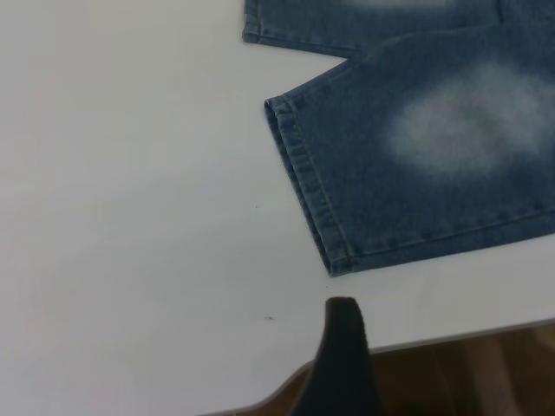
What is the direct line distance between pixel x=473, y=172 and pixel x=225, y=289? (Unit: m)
about 0.217 m

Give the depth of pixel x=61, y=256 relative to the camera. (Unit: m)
about 0.430 m

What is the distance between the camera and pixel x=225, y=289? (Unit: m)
about 0.411 m

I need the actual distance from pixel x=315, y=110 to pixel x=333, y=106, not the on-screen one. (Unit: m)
about 0.016 m

